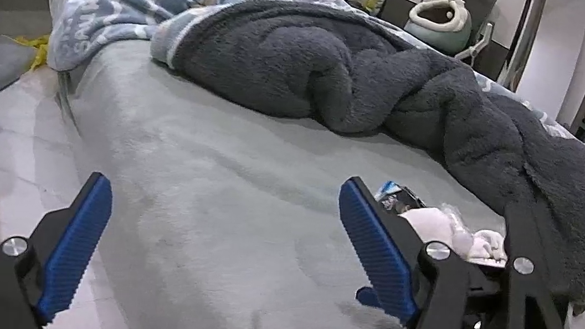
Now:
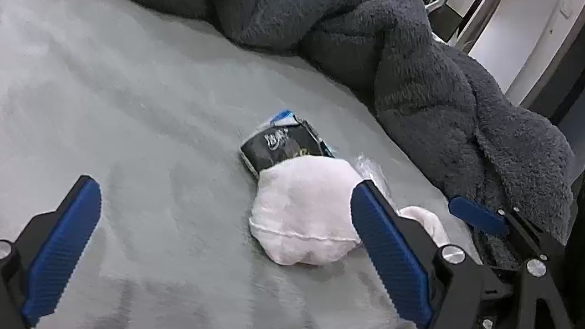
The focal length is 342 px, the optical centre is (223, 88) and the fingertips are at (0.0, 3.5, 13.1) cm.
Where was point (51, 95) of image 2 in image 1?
[235, 198]
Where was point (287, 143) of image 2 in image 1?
[397, 203]
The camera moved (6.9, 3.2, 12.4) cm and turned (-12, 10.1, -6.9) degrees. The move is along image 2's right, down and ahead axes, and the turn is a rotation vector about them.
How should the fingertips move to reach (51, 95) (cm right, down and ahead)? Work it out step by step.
In image 1: (235, 198)
Lens distortion: too large to triangulate
Depth ≈ 23.6 cm
Right of the camera ≈ -13.0 cm
Down from the camera ≈ 0.6 cm
From the fingertips = (right, down, depth) − fingertips = (-13.0, 0.6, 23.6) − (0.0, 3.5, 13.1) = (-13.0, -2.9, 10.5) cm
Is that point where the fingertips would close? no
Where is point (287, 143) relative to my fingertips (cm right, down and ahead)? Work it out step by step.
In image 1: (397, 203)
Lens distortion: too large to triangulate
Depth ≈ 24.9 cm
Right of the camera ≈ 4.8 cm
Down from the camera ≈ 4.1 cm
From the fingertips = (right, down, depth) − fingertips = (4.8, 4.1, 24.9) − (0.0, 3.5, 13.1) = (4.8, 0.6, 11.8) cm
Is that point where the fingertips would close? no
